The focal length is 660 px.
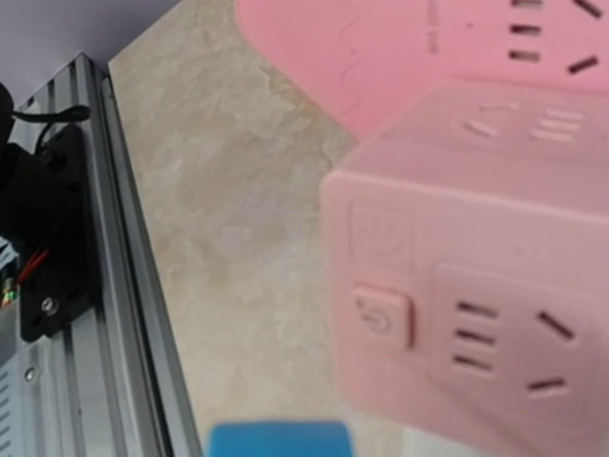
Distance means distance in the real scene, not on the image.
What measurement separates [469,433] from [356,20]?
0.105m

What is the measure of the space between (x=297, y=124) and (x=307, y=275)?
107 millimetres

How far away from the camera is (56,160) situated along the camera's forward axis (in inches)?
20.38

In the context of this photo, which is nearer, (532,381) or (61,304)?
(532,381)

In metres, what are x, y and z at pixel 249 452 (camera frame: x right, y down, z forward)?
(-0.006, 0.025, 0.071)

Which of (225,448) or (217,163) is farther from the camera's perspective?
(217,163)

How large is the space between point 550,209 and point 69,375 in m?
0.357

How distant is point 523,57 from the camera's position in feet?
0.485

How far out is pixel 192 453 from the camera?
0.314 metres

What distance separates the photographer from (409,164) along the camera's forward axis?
0.376 feet

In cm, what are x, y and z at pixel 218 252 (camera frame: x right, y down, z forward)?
(-4.9, 1.4, 37.7)

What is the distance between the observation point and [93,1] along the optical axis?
23.20 inches

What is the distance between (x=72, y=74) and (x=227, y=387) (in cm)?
42.0

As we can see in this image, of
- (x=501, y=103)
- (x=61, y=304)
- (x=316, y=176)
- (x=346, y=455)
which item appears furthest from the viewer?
(x=61, y=304)

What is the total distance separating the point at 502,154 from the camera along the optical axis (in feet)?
0.375

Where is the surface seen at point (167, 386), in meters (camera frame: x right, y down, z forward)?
(-0.074, 0.086, 0.348)

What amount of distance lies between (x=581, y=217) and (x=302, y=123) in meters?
0.309

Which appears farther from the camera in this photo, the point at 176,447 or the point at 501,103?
the point at 176,447

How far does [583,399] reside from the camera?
10.9 cm

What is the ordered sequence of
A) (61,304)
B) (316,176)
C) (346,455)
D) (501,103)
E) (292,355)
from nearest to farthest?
1. (346,455)
2. (501,103)
3. (292,355)
4. (316,176)
5. (61,304)

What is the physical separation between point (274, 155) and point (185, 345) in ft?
0.408

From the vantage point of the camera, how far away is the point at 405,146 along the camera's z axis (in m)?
0.121

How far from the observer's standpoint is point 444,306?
11.6cm
